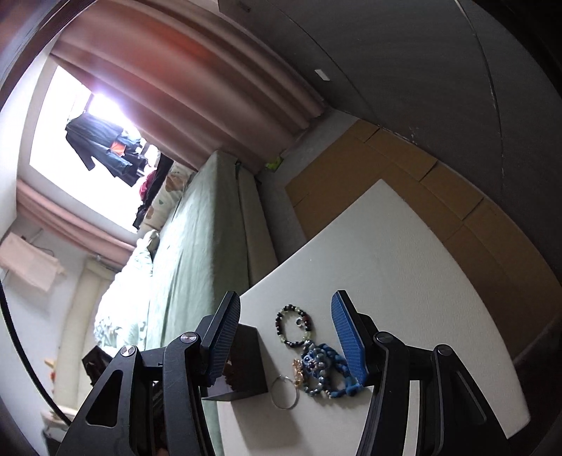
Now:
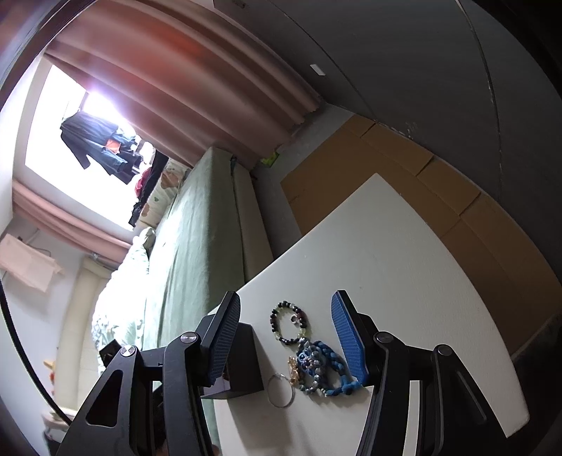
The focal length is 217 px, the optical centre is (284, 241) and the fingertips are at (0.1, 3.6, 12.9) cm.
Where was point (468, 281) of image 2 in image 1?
[469, 283]
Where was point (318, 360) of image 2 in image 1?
[323, 362]
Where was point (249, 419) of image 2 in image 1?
[253, 421]
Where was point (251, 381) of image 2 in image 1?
[255, 383]
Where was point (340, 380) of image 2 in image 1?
[344, 382]
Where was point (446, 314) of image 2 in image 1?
[447, 316]
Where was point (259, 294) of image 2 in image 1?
[264, 298]
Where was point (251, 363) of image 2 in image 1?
[255, 365]
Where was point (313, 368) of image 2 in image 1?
[318, 370]
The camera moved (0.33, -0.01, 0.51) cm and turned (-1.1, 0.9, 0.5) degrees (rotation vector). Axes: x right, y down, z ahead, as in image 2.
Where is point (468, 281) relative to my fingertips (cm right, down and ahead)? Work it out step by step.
Match in image 1: (469, 283)
Lens distortion: too large to triangulate
Depth by eye ~ 14.3 cm
Right of the camera ~ 16.9 cm
Down from the camera ~ 3.6 cm
Offset = (right, down, depth) - fingertips = (16.9, 3.6, 14.3) - (0.1, 3.6, 12.9) = (16.8, 0.0, 1.4) cm
Is that point where the fingertips would close? no
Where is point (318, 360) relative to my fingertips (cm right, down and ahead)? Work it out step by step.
Match in image 1: (323, 362)
Lens distortion: too large to triangulate
Depth by eye ~ 20.8 cm
Right of the camera ~ 3.8 cm
Down from the camera ~ 12.9 cm
Offset = (right, down, depth) - fingertips = (3.8, 12.9, 20.8) - (0.1, 3.6, 12.9) = (3.7, 9.3, 7.9) cm
Is that point where the fingertips would close? no
